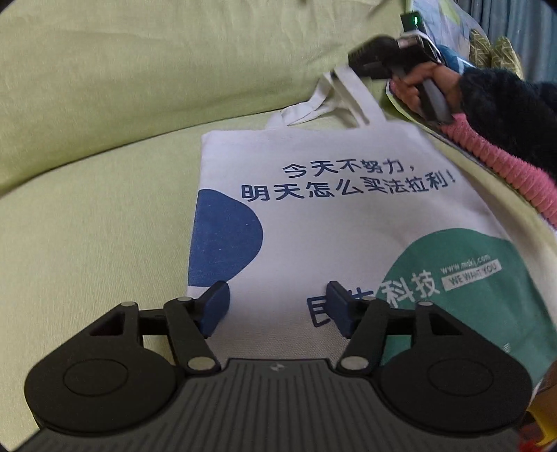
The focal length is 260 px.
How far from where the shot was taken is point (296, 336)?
135mm

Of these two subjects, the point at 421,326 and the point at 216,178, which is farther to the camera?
the point at 216,178

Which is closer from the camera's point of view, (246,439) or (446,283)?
(246,439)

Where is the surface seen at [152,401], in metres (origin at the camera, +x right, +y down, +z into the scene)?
(-0.028, 0.039, 0.043)

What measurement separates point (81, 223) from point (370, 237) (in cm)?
26.4

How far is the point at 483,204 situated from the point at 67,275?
42.2 centimetres

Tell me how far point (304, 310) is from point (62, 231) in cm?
23.9

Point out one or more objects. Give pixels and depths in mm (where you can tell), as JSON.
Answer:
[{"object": "pink cuff", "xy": [501, 163]}, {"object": "white canvas shopping bag", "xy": [341, 223], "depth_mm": 198}, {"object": "green sofa backrest cushion", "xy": [157, 77], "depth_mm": 289}]

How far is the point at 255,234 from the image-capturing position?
184 millimetres

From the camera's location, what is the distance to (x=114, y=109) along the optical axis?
0.932ft

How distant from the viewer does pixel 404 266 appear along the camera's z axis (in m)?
0.176

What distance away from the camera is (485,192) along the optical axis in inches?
12.58

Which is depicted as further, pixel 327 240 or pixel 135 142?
pixel 135 142

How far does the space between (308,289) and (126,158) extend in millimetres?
284

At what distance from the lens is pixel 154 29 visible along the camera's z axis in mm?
243

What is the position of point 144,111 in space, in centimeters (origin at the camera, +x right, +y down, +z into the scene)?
(-19.6, -16.8, 31.3)

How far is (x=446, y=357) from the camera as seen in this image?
0.055 metres

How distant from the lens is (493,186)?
0.348 metres
